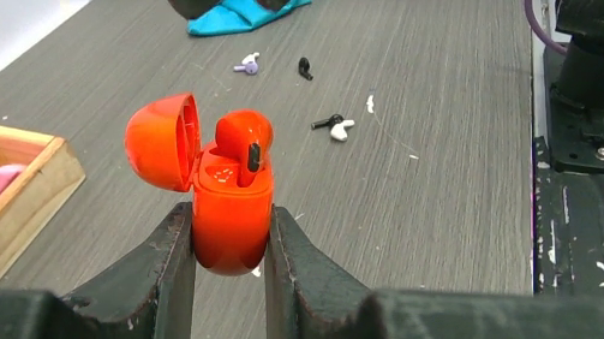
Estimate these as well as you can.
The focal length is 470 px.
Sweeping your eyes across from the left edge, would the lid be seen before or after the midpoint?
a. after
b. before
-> b. before
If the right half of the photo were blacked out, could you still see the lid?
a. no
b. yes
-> b. yes
